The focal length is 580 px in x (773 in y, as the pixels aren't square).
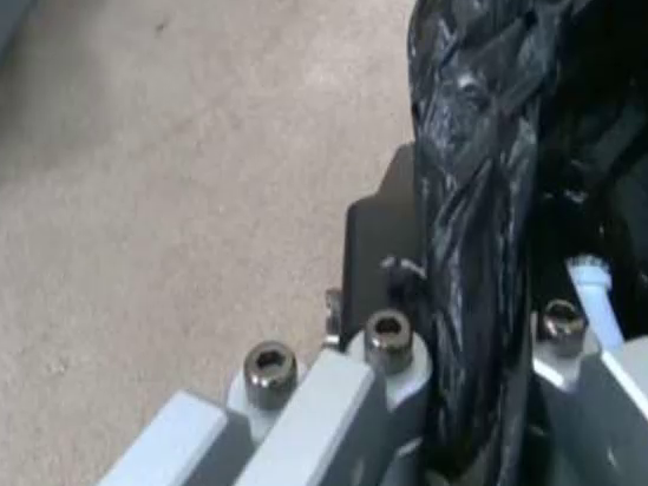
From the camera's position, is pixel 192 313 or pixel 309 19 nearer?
pixel 192 313

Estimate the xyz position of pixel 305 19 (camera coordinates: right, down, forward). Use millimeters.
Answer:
(-17, -155, 530)

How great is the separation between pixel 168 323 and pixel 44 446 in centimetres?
9.8

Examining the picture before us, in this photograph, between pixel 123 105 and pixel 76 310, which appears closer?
pixel 76 310

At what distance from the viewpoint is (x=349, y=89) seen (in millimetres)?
497

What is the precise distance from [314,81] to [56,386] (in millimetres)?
266

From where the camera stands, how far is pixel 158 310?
0.435m

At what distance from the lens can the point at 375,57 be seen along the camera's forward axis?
1.663 ft

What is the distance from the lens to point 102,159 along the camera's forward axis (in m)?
0.489

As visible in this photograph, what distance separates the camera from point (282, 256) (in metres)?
0.444

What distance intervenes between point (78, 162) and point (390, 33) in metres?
0.279

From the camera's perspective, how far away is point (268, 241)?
17.71 inches

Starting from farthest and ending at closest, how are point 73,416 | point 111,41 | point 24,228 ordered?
point 111,41, point 24,228, point 73,416

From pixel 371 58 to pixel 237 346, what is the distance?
22.2cm

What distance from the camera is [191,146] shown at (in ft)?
1.599

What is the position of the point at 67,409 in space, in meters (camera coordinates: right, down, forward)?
(-0.175, 0.085, 0.414)

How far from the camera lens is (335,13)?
1.738 feet

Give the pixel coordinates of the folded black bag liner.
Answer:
[489, 119]
